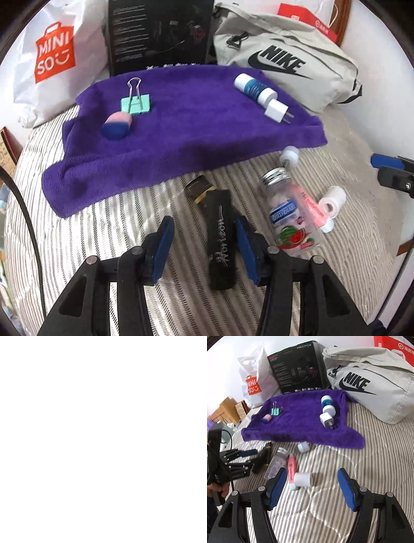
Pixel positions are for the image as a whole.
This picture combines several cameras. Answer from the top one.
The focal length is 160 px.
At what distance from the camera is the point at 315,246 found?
0.095 m

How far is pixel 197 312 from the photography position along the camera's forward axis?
0.299 feet

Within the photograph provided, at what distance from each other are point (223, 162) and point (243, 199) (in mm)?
43

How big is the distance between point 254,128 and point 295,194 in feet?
0.389

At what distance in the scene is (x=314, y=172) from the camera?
7.13 inches

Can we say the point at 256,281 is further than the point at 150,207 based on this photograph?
No

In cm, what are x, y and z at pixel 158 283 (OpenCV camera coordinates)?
(-3.6, 8.2, 10.1)

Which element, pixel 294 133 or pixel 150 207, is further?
pixel 294 133

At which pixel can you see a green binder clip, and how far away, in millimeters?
(135, 103), 187 millimeters

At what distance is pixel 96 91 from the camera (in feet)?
0.604

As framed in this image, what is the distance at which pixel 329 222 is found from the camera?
0.130 m

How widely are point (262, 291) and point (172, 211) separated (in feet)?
0.348

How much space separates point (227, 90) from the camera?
0.839ft

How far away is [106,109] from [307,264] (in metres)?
0.284

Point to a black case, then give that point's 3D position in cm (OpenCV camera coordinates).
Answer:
(221, 240), at (1.2, 4.5, 11.0)

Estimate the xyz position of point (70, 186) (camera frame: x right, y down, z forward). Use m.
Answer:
(-0.115, 0.006, 0.101)

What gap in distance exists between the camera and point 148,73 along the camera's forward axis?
0.727ft

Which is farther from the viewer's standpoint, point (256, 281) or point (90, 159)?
point (90, 159)

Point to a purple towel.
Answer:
(180, 129)

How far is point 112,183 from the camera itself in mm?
124
